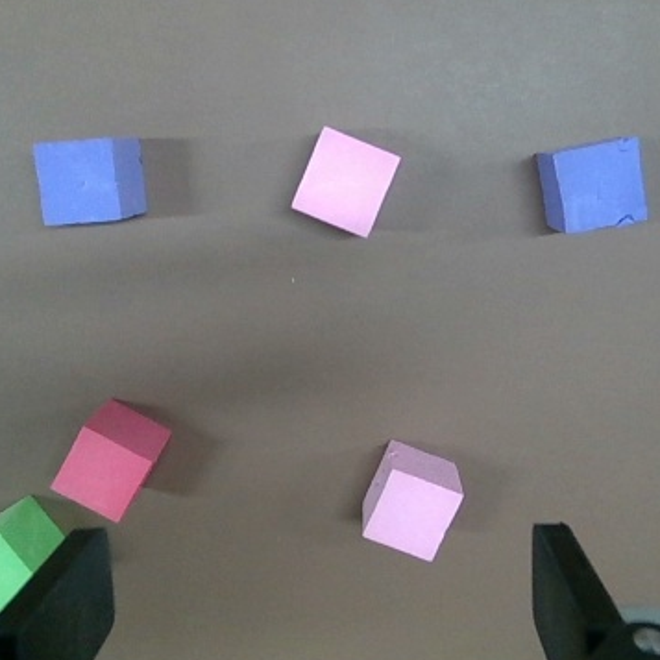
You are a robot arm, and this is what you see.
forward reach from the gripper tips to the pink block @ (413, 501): 37 cm
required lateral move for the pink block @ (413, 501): right
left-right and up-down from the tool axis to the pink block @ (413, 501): right 5 cm and down 16 cm
